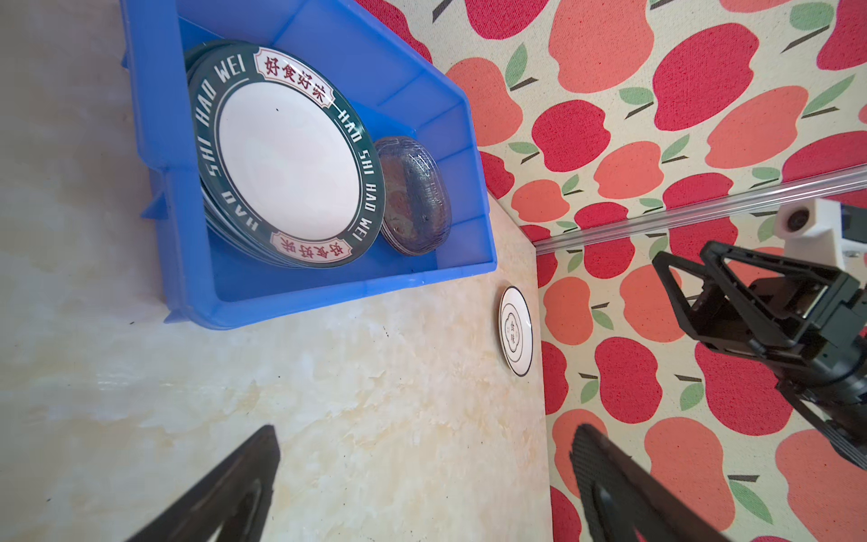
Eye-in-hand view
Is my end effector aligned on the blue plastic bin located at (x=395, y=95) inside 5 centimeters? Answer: Nope
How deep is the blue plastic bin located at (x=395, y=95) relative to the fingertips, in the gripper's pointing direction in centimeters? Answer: 38.4 centimeters
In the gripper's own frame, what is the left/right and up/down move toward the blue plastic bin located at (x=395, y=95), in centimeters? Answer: Left: 3.5 centimeters and up: 9.7 centimeters
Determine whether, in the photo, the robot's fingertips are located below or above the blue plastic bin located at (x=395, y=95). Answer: Below
